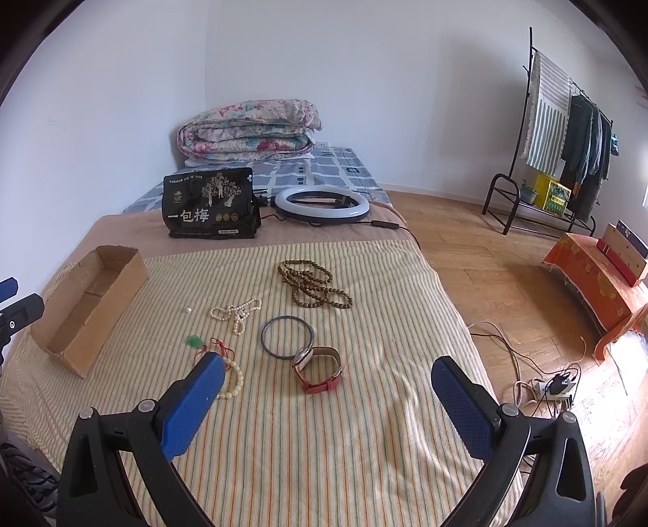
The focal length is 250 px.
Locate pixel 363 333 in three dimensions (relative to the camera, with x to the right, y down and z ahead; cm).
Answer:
(5.2, 7.3, 34.3)

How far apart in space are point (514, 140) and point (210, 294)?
2370 mm

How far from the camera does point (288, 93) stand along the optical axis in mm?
1267

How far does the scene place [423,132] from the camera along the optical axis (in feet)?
4.799

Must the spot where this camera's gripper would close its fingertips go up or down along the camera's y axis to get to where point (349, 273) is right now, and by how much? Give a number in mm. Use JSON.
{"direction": "up", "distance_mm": 51}

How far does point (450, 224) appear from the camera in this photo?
4.642 ft

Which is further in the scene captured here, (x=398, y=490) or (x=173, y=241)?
(x=173, y=241)

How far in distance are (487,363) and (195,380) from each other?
851 mm

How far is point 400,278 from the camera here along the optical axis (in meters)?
0.429

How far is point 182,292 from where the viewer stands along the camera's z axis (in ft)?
1.240

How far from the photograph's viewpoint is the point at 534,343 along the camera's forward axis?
0.706 meters

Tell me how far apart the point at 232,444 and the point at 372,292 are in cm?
30.4

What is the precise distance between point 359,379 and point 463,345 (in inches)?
6.95

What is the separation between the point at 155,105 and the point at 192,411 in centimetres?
132.3

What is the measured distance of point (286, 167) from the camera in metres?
1.021

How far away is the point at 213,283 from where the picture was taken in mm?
401

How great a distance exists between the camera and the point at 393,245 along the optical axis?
51.9 cm

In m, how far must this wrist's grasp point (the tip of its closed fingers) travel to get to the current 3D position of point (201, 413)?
0.072

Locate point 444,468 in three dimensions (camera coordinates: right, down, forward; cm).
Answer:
(13.0, 20.4, 19.3)

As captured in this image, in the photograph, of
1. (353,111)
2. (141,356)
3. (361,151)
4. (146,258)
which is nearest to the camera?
(141,356)

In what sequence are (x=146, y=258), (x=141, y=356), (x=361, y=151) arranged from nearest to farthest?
(x=141, y=356) < (x=146, y=258) < (x=361, y=151)

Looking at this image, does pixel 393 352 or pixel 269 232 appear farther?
pixel 269 232

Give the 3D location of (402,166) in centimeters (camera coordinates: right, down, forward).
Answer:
(56.3, -85.1, 164.2)

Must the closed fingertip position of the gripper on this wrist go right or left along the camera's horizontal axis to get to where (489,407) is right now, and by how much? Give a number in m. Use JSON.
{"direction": "right", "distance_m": 0.054}

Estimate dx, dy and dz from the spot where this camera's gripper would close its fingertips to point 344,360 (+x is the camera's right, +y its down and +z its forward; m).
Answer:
(0.022, 0.064, 0.177)

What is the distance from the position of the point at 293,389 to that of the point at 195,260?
1.076ft

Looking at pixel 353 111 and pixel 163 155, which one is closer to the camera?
pixel 163 155
